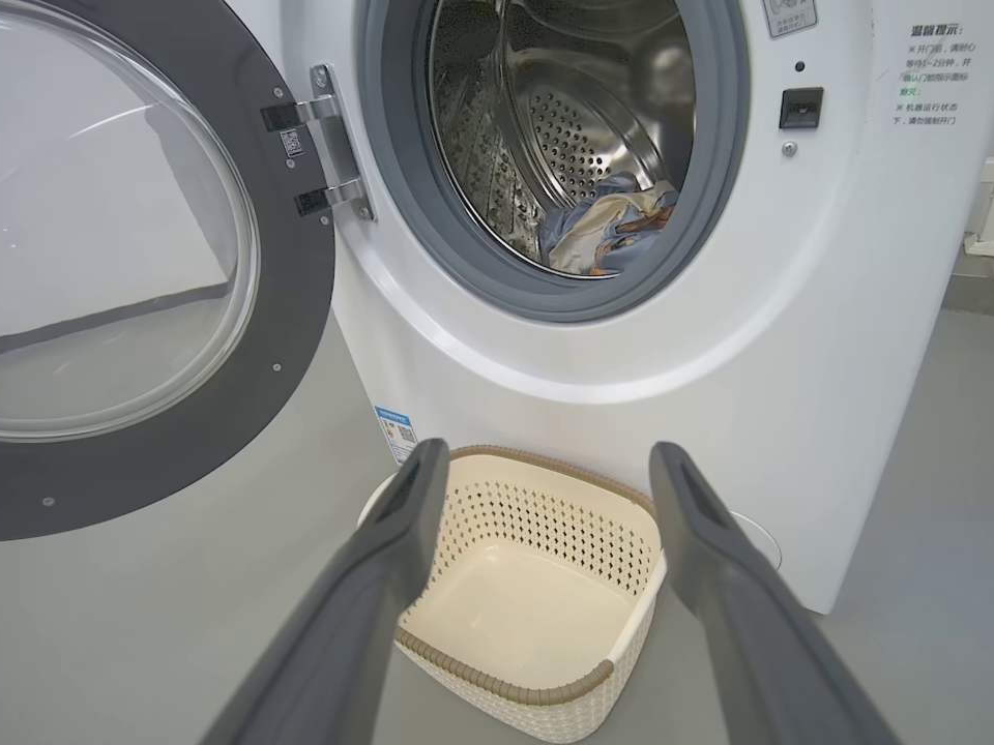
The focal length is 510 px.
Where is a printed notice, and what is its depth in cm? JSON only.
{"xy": [940, 53], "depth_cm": 23.2}
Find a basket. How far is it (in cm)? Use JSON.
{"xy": [526, 622], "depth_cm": 54.1}
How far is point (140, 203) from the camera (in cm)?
36.5
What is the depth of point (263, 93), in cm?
41.0
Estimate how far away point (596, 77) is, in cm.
65.3
